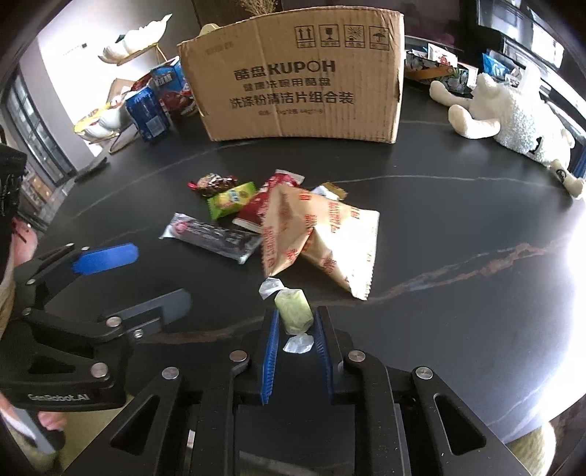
1. If I'm looking through this camera, how far away is point (329, 122)? Round it. Use a full sentence.
As far as I can tell, point (329, 122) is 21 cm from the camera.
2. Does point (169, 100) or point (145, 193) sit farther from the camera? Use a full sentence.
Seen from the camera, of point (169, 100) and point (145, 193) the further one is point (169, 100).
3. Is it point (276, 326) or point (258, 218) that's closer to the camera? Use a full sentence.
Of point (276, 326) and point (258, 218), the camera is closer to point (276, 326).
4. Roughly how much farther back than point (243, 352) is point (245, 299)? Round it. Use a full sentence.
The range offset of point (245, 299) beyond point (243, 352) is 8 cm.
5. Distance, point (169, 100) to point (145, 193)? Round it. Use a full sentence.
A straight line from point (169, 100) to point (145, 193) would be 24 cm long.
6. What is the distance between point (276, 326) and point (329, 122), measured point to point? Round it. Use a full sentence.
The distance from point (276, 326) to point (329, 122) is 21 cm.
7. Could you work out the distance between point (258, 218) and point (243, 352)? Round it. Use a full sentence.
Between point (258, 218) and point (243, 352), the distance is 11 cm.
